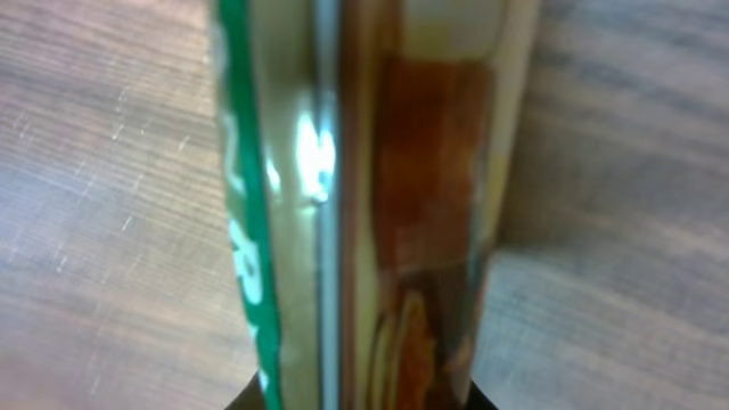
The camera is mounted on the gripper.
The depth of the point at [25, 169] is 6.3 inches.
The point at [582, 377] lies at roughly 4.5 inches from the camera.
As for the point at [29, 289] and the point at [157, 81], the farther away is the point at [29, 289].
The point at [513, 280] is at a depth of 4.3 inches.
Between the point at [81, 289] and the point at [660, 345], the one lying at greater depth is the point at [81, 289].
